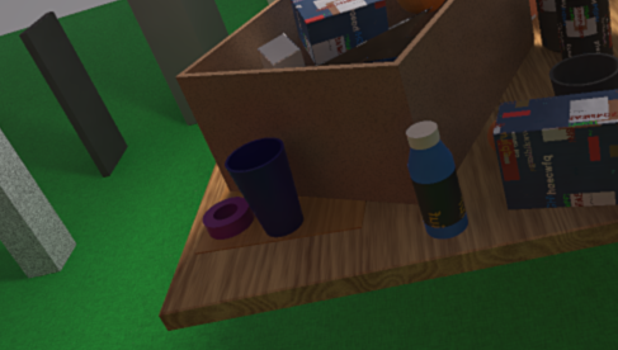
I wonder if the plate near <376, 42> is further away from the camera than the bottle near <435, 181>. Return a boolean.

True

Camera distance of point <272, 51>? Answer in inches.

Estimated at 33.5 inches.

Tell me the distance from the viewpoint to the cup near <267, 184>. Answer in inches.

The depth is 28.0 inches.

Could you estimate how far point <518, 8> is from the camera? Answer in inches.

Roughly 35.4 inches.

